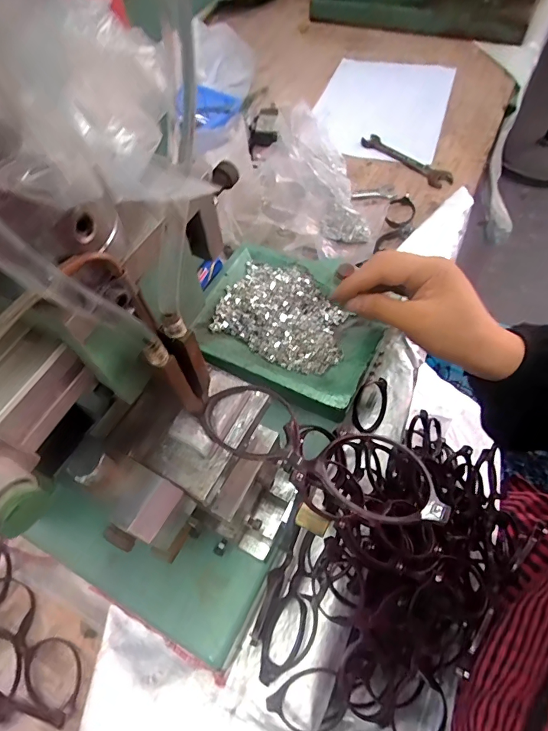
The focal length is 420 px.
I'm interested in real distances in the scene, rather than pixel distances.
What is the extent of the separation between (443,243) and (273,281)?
9.45 inches

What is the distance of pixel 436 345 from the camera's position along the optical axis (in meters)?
0.344

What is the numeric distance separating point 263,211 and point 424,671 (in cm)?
56.7

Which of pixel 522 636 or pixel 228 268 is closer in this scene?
pixel 522 636

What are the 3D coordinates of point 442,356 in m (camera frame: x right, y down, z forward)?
(0.142, -0.008, 0.353)

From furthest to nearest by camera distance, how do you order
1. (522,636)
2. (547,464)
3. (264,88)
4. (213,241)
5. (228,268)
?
(264,88) → (228,268) → (547,464) → (522,636) → (213,241)

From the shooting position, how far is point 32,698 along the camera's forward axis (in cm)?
35.0

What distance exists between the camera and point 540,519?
38.1cm

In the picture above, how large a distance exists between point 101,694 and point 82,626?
59 millimetres

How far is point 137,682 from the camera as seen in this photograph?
0.342 m

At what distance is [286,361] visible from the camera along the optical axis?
41.9 centimetres

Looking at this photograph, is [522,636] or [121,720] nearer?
[522,636]

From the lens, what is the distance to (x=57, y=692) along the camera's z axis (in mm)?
356

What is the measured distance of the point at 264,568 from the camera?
13.26 inches

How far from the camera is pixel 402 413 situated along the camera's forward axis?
0.454 meters

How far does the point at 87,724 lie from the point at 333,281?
460 mm

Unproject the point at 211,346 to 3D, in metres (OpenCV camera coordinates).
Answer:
(-0.065, -0.019, 0.435)

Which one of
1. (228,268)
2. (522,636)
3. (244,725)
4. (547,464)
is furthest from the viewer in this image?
(228,268)

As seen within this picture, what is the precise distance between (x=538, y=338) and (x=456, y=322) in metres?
0.071

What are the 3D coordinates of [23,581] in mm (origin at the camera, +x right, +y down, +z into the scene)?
(-237, 205, 398)

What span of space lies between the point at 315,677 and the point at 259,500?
0.149m

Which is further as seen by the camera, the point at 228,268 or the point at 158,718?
the point at 228,268

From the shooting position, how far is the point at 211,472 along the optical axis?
24.0 centimetres
